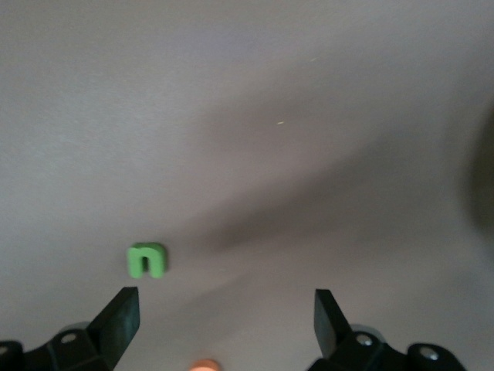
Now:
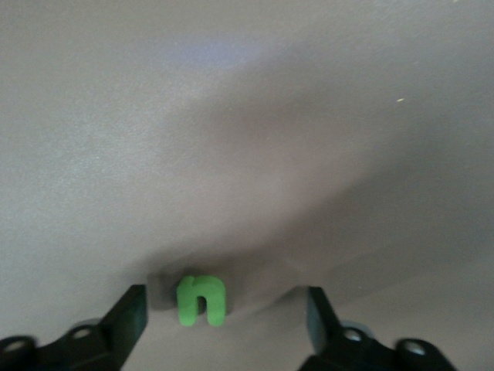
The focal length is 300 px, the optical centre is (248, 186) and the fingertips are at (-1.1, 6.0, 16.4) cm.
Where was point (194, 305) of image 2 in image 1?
[139, 263]
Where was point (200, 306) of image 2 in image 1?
[144, 264]
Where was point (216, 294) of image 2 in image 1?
[156, 255]
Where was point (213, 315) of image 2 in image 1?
[155, 270]
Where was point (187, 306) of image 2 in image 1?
[134, 263]
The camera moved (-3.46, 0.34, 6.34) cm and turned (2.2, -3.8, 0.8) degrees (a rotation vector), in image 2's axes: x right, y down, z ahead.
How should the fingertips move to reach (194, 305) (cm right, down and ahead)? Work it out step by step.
Match in image 1: (139, 263)
Lens distortion: small
Corrected for the turn = (139, 263) rotated by (-2.2, 3.8, -0.8) degrees = (161, 275)
Parallax in x = 161 - 194 = -33 px
Pixels from centre = 161 - 248 = -87 px
Depth = (focal length · move right - pixels from centre · move ahead) / parallax = (300 · (-3.46) - (-87) · 6.34) / (-33) = (-1038 - (-551.58)) / (-33) = -486.42 / (-33) = 14.7 cm
Right of the camera = (x - centre x) · depth / focal length = (194 - 248) · 14.7 / 300 = -2.6 cm
Down from the camera = (y - centre y) · depth / focal length = (305 - 186) · 14.7 / 300 = 5.8 cm
Offset = (right, down, depth) - fingertips = (-2.6, 5.8, 14.7) - (-1.1, 6.0, 16.4) = (-1.5, -0.2, -1.7) cm
Between the fingers? yes
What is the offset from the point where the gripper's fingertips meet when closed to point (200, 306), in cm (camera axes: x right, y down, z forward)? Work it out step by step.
Match in image 1: (144, 264)
Lens distortion: small
Corrected for the turn = (144, 264) rotated by (-2.2, 3.8, -0.8) degrees = (166, 276)
Parallax in x = 166 - 200 = -34 px
Pixels from centre = 166 - 248 = -82 px
Depth = (focal length · move right - pixels from centre · move ahead) / parallax = (300 · (-3.46) - (-82) · 6.34) / (-34) = (-1038 - (-519.88)) / (-34) = -518.12 / (-34) = 15.2 cm
Right of the camera = (x - centre x) · depth / focal length = (200 - 248) · 15.2 / 300 = -2.4 cm
Down from the camera = (y - centre y) · depth / focal length = (306 - 186) · 15.2 / 300 = 6.1 cm
Offset = (right, down, depth) - fingertips = (-2.4, 6.1, 15.2) - (-1.1, 6.0, 16.4) = (-1.3, 0.1, -1.2) cm
Between the fingers? yes
